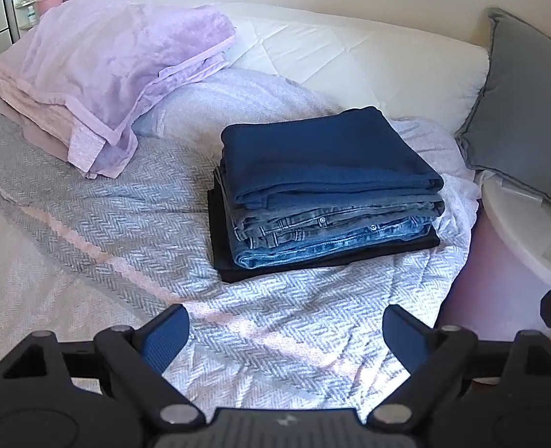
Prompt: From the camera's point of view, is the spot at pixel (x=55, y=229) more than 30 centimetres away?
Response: Yes

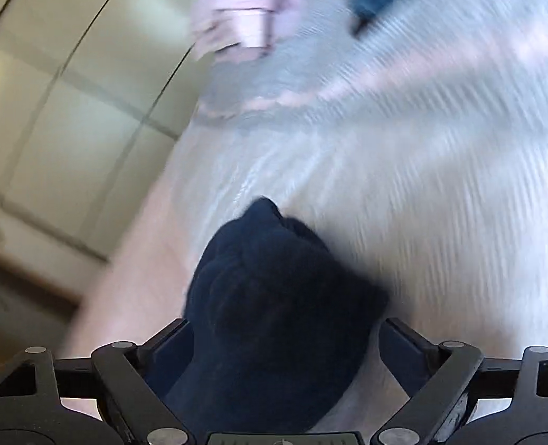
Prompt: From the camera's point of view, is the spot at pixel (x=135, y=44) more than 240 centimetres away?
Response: No

